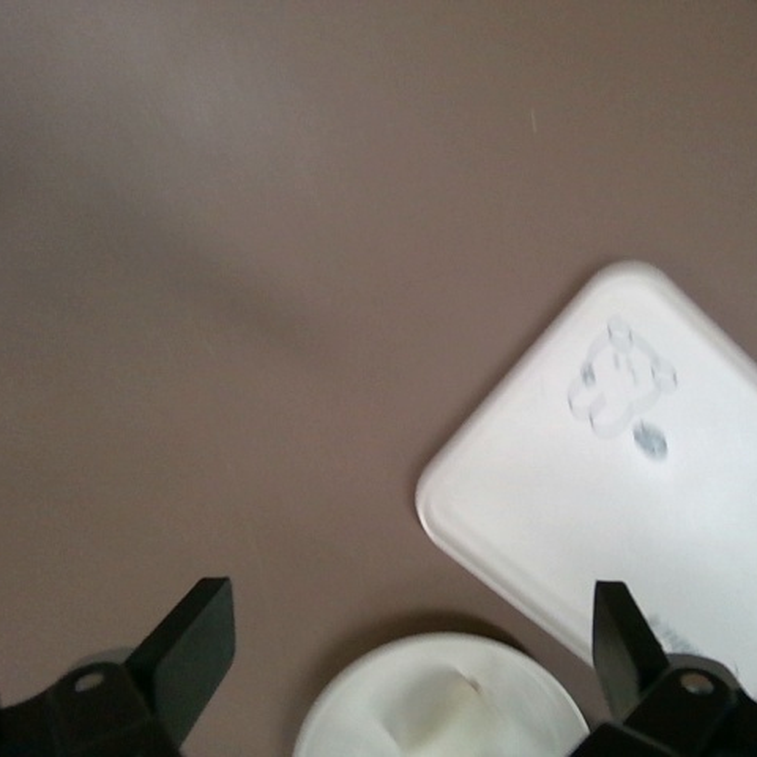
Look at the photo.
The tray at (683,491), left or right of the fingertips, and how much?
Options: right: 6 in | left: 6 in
right: 6 in
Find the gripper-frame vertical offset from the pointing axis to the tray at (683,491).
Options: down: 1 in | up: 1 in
down: 1 in
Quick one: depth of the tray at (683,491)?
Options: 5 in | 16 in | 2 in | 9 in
16 in
